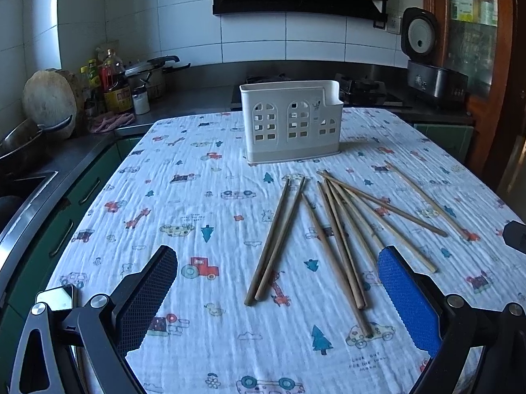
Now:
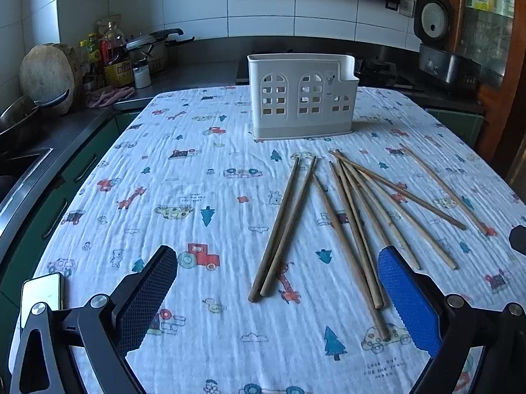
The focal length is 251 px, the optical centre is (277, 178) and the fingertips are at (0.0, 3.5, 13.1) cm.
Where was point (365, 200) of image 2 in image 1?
[349, 214]
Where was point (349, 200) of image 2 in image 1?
[335, 216]
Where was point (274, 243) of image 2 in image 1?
[267, 255]
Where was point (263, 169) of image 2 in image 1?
[256, 190]
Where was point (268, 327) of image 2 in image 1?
[262, 327]
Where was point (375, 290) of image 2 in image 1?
[358, 293]
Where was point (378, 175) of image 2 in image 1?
[363, 192]
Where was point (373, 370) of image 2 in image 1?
[357, 364]
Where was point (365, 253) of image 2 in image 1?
[349, 261]
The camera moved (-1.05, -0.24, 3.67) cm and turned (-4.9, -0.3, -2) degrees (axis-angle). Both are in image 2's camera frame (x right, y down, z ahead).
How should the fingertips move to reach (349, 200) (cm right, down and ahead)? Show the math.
In image 1: (335, 216)
Lens distortion: too large to triangulate
Depth by eye ≈ 30.9 cm
Right of the camera ≈ 9.1 cm
Down from the camera ≈ 2.9 cm
Offset = (right, down, depth) - fingertips = (9.1, 2.9, 30.9) - (0.0, 3.5, 13.1) = (9.1, -0.6, 17.8) cm
Would the fingertips close on that exact spot? no
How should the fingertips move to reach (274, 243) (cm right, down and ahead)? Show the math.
In image 1: (267, 255)
Lens distortion: too large to triangulate
Depth by eye ≈ 26.1 cm
Right of the camera ≈ -0.3 cm
Down from the camera ≈ 7.0 cm
Offset = (right, down, depth) - fingertips = (-0.3, 7.0, 26.1) - (0.0, 3.5, 13.1) = (-0.3, 3.5, 13.0) cm
Would the fingertips close on that exact spot? no
